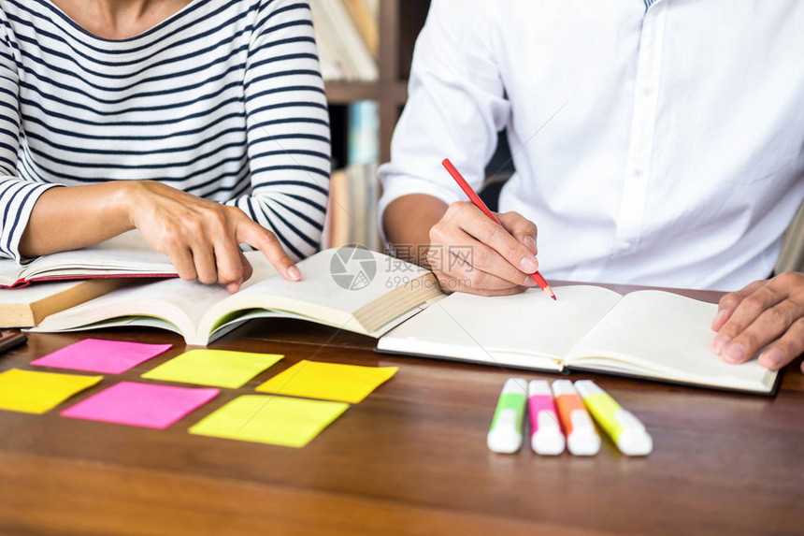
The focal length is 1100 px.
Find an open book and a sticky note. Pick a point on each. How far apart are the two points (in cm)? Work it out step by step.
Open book: at (267, 296), depth ~ 80.8 cm
Sticky note: at (270, 419), depth ~ 68.5 cm
Gap across the image ~ 7.5 cm
Depth gap = 80.8 - 68.5 = 12.3 cm
Straight-line distance = sqrt(gap across the image**2 + depth gap**2) = sqrt(7.5**2 + 12.3**2) = 14.4 cm
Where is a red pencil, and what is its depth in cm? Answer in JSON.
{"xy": [490, 214], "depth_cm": 91.0}
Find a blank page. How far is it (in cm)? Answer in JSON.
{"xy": [505, 326], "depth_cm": 81.1}
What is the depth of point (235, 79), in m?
1.164
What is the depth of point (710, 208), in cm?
110.1
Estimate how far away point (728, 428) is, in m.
0.675
